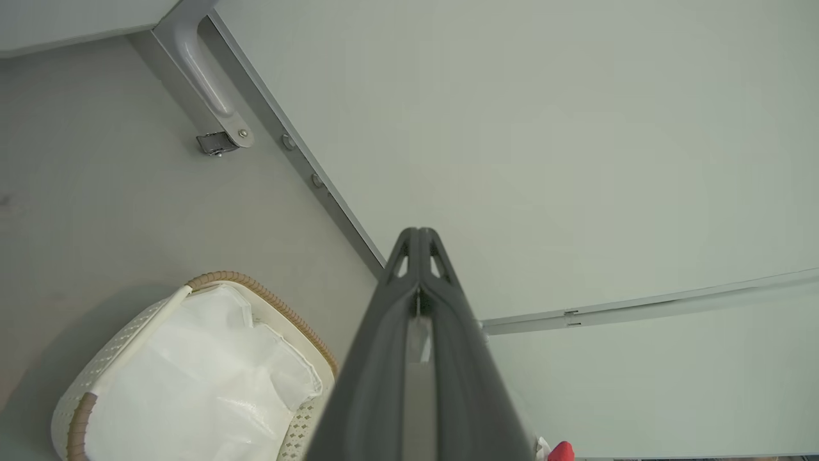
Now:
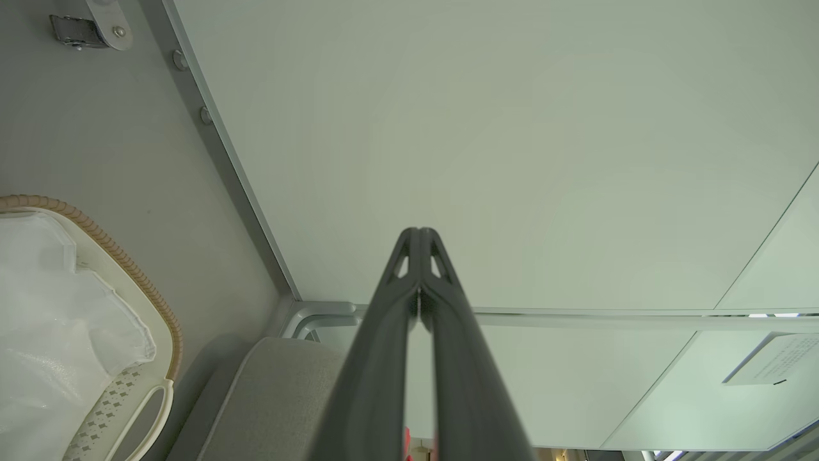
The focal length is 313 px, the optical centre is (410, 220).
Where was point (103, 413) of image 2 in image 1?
[292, 445]
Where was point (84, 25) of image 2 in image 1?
[219, 136]
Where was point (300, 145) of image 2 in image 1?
[396, 180]
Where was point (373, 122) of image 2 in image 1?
[456, 139]
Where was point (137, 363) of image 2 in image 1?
[309, 398]
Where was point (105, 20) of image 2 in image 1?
[232, 127]
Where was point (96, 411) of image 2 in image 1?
[286, 443]
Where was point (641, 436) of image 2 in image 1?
out of view
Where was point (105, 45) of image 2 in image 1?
[236, 146]
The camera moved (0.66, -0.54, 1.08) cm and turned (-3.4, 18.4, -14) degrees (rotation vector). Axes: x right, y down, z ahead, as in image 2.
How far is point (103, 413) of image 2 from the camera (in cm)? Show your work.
Match in image 1: (292, 445)
Lens distortion: too large to triangulate
Depth by eye ~ 36.3 cm
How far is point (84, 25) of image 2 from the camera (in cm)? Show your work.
Match in image 1: (219, 136)
Lens distortion: too large to triangulate
Depth by eye ~ 38.5 cm
